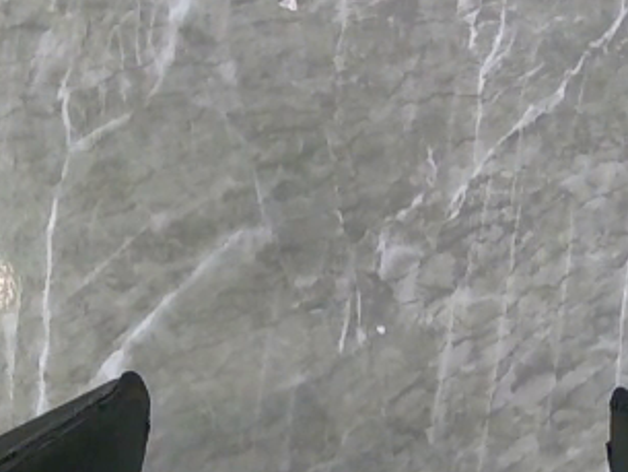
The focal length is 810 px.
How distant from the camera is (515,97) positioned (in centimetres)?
42.1

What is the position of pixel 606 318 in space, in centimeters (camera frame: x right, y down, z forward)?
(15.8, 4.4, 41.9)

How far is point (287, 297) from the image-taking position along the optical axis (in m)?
0.37

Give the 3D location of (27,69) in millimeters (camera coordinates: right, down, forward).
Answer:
(-116, -67, 351)

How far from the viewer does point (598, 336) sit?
0.41 meters

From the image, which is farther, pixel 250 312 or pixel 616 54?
pixel 616 54

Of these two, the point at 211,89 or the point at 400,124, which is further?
the point at 400,124

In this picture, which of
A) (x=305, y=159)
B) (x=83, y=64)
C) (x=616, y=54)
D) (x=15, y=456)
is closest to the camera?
(x=15, y=456)

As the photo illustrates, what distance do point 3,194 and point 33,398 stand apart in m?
0.08

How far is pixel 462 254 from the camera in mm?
398

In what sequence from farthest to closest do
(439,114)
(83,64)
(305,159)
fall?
1. (439,114)
2. (305,159)
3. (83,64)

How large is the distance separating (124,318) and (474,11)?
9.18 inches

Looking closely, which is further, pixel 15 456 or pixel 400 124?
pixel 400 124

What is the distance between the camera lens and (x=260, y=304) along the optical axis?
365 mm

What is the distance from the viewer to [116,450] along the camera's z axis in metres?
0.14

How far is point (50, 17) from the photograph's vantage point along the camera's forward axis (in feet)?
1.17

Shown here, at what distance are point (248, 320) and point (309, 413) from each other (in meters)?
0.05

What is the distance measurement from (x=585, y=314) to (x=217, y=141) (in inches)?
8.23

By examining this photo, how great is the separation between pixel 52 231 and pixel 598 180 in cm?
27.6

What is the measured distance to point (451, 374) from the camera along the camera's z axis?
1.270 ft

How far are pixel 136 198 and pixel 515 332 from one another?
7.63 inches

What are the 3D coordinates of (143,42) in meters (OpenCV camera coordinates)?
(-0.073, -0.083, 0.367)

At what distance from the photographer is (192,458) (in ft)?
1.14
